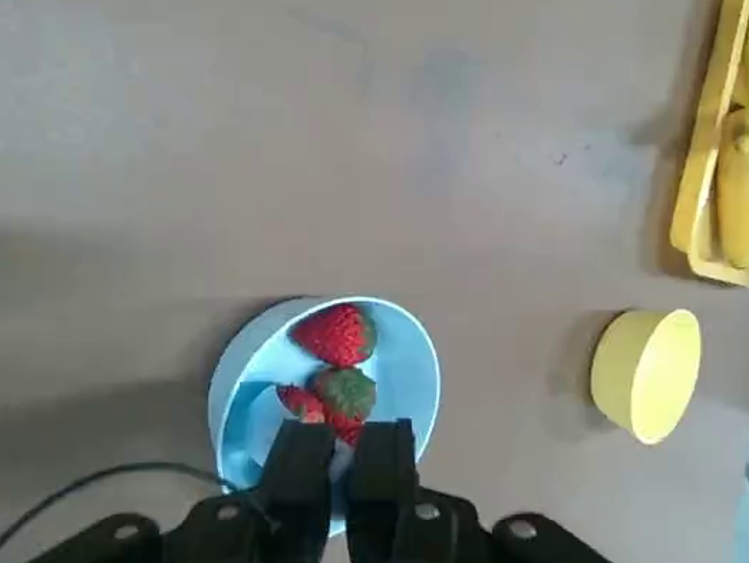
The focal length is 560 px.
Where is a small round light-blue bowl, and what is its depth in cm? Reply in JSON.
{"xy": [398, 374], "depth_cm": 30.4}
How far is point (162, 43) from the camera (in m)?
0.227
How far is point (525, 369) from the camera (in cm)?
42.2
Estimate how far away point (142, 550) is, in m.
0.094
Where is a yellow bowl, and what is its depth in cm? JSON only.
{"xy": [653, 399], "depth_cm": 51.0}
